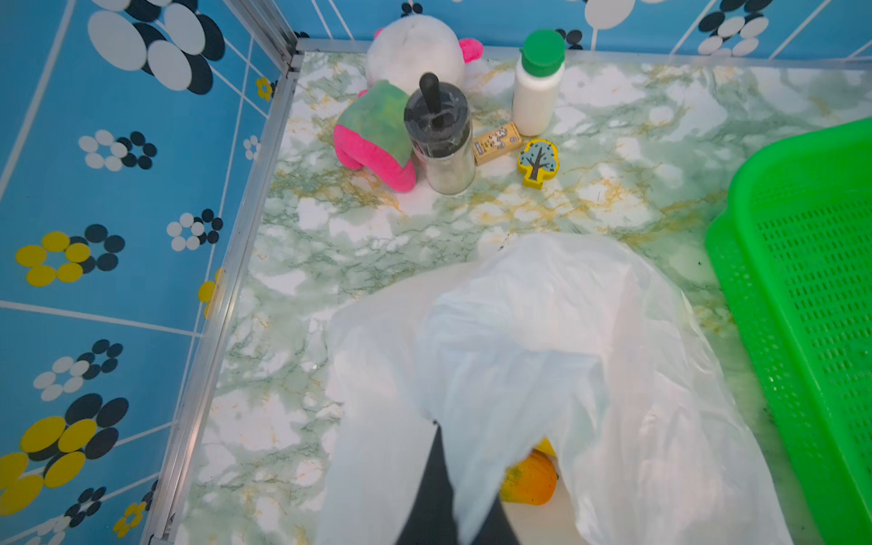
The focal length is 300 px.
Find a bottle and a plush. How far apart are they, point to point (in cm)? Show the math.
Bottle: at (540, 69), depth ≈ 29.5 cm
Plush: at (416, 46), depth ≈ 33.8 cm
Difference in the image plane ≈ 13.4 cm
Depth difference = 33.8 − 29.5 = 4.3 cm
Straight-line distance = √(difference in the image plane² + depth difference²) = √(13.4² + 4.3²) = 14.1 cm
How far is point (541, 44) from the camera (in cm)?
29.2
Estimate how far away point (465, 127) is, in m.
0.29
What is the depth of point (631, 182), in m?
0.36
